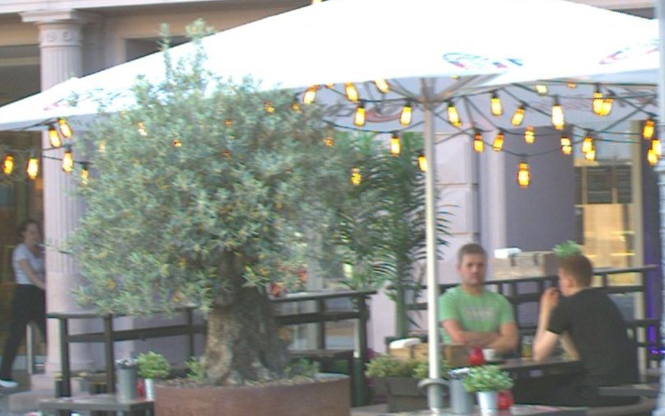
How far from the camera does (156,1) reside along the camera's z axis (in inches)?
913

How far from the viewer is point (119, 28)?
23.8m

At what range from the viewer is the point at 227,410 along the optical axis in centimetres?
1338

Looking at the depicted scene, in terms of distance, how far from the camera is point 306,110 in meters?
13.3

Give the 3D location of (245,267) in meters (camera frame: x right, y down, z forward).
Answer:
(-0.41, 0.28, 13.33)

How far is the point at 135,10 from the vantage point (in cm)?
2382

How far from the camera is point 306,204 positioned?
1312 cm

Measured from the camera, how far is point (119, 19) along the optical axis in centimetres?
2380

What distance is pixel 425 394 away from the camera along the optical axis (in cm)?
1591

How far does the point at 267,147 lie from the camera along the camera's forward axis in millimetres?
13198

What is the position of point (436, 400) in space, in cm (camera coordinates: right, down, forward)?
(58, 108, 1584)

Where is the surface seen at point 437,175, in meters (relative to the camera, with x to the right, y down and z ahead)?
(0.68, -0.21, 18.43)

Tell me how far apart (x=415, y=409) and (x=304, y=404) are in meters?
2.69
